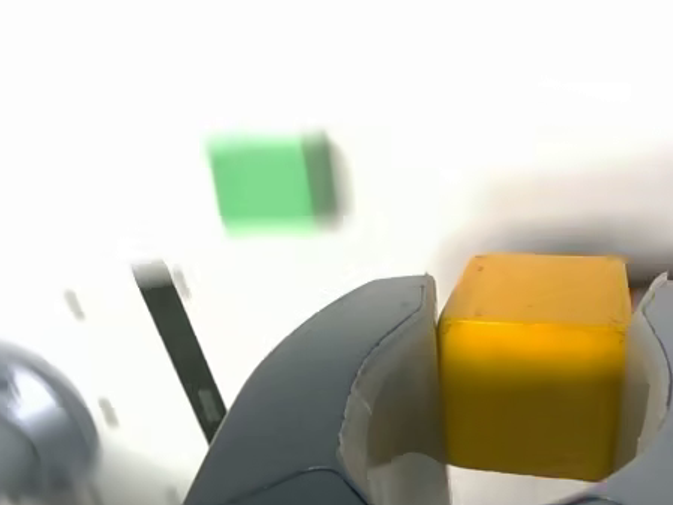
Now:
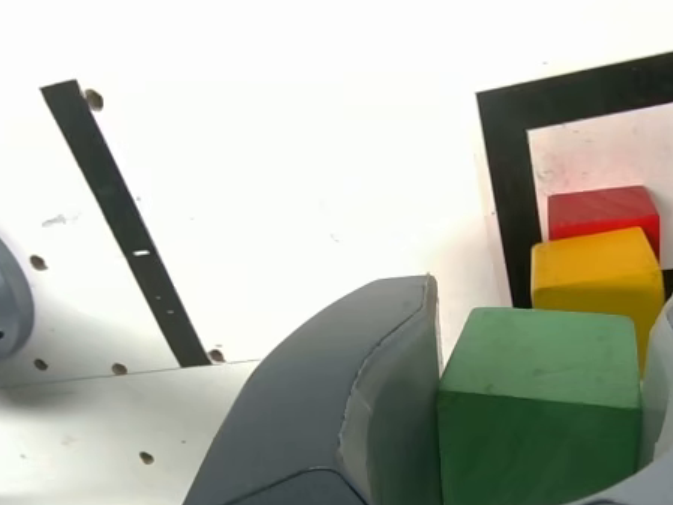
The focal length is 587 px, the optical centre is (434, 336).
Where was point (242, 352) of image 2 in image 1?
hidden
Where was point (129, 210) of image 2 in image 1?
[199, 365]
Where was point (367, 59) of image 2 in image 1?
[423, 254]
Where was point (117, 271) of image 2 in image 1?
[181, 414]
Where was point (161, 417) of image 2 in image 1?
out of view
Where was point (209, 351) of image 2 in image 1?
hidden
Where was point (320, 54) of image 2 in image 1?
[383, 250]
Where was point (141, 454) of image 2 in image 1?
out of view
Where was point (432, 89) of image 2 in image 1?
hidden
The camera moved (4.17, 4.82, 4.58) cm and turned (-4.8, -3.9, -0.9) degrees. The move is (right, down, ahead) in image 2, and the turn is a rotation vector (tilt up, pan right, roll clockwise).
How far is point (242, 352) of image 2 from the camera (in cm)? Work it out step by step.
Match in image 1: hidden, so can't triangulate
Depth ≈ 31.7 cm
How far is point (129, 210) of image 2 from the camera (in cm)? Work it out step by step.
Match in image 1: (199, 365)
Lens distortion: small
Without the rotation = (199, 365) rotated by (4.8, 3.9, 0.9) degrees = (244, 312)
Disparity in x = 244 − 129 = 115 px
Pixels from centre = 244 − 434 = -190 px
Depth = (focal length × move right − pixels from centre × move ahead) / disparity = (587 × 4.17 − (-190) × 4.58) / 115 = (2447.79 − (-870.2)) / 115 = 3317.99 / 115 = 28.9 cm
